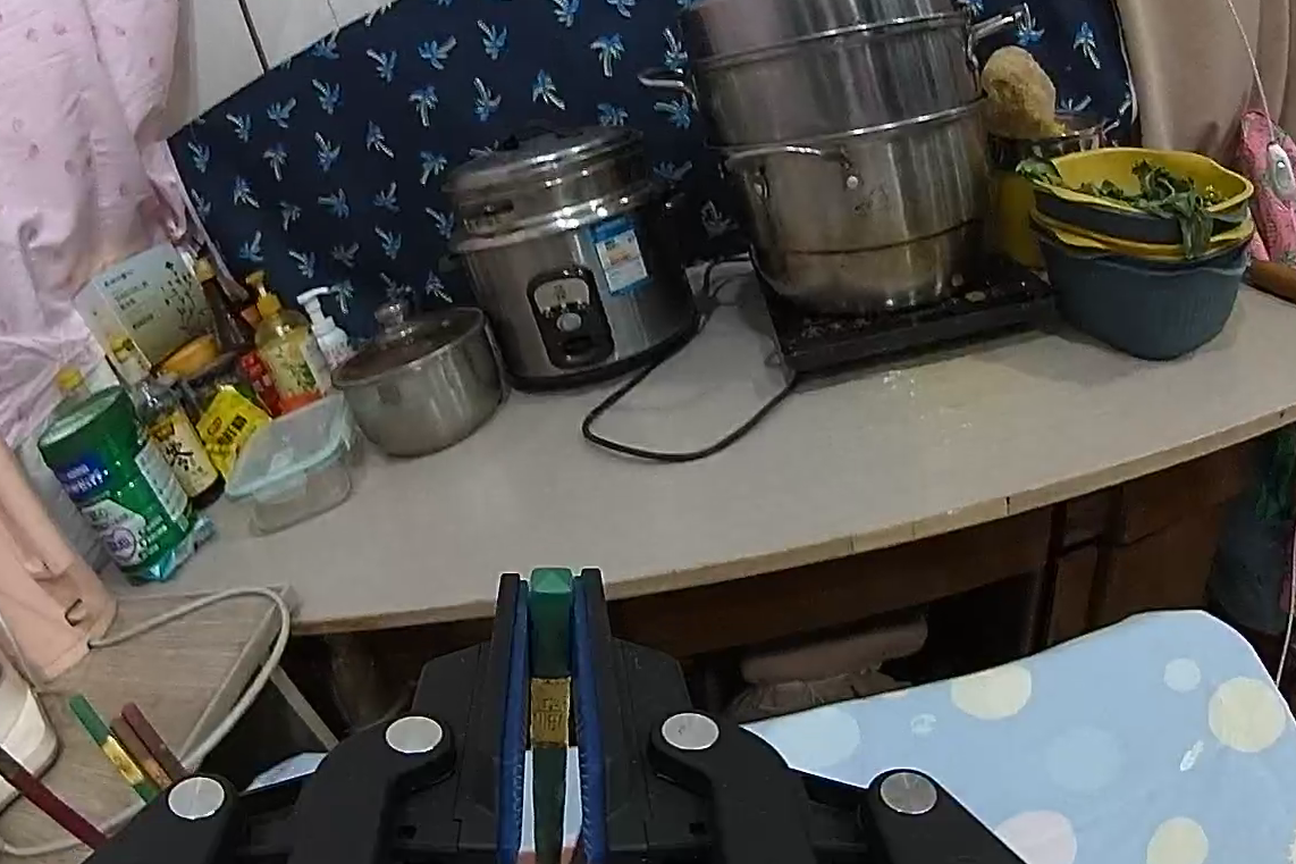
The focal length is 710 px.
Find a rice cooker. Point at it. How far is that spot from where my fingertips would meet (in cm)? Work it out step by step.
Where the fingertips would meet: pixel (558, 617), depth ≈ 12.9 cm
Rice cooker: pixel (563, 232), depth ≈ 68.6 cm
Forward = object depth − fingertip depth = 68.6 − 12.9 = 55.7 cm
Right of the fingertips ≈ 0.9 cm
Down from the fingertips ≈ -22.7 cm
Distance = √(forward² + right² + down²) = √(55.7² + 0.9² + (-22.7)²) = 60.2 cm
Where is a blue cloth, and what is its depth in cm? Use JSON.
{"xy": [311, 175], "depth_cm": 99.5}
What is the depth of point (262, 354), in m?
0.914
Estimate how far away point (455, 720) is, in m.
0.080
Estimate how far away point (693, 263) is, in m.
0.992
